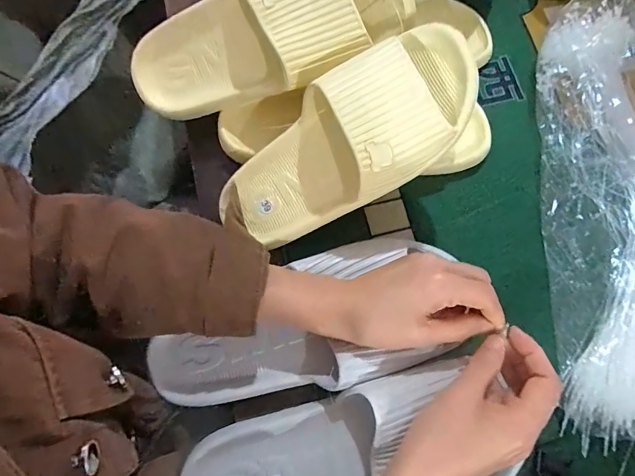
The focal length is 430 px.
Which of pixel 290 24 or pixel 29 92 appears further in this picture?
pixel 29 92

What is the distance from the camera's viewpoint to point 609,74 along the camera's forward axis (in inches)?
16.04

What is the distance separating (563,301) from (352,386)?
22.3 cm

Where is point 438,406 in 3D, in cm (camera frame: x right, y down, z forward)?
(8.2, 11.4, 29.1)

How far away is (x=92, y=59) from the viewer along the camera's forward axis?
0.503 meters

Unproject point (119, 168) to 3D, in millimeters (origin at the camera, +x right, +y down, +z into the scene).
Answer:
(-278, -99, 628)

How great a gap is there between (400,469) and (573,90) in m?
0.394

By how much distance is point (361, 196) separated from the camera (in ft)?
1.113

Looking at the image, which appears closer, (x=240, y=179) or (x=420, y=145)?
(x=420, y=145)

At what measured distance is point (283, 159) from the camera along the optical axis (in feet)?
1.241

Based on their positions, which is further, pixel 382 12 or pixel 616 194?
pixel 616 194

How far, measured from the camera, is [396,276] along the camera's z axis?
31.3cm

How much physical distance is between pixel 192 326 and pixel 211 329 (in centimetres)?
1.4

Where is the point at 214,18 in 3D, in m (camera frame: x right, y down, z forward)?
(-0.090, -0.192, 0.378)

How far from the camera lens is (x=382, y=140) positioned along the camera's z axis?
309 mm

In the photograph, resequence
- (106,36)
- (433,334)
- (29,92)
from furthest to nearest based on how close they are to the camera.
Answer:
(106,36) > (29,92) > (433,334)

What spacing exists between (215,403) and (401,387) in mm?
153

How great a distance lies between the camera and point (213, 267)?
30.4 centimetres

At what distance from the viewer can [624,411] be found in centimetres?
34.0

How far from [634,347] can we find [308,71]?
1.188ft

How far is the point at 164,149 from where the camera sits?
2.103 ft

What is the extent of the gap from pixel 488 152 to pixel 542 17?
213 millimetres

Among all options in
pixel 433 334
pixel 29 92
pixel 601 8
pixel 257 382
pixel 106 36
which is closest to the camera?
pixel 433 334
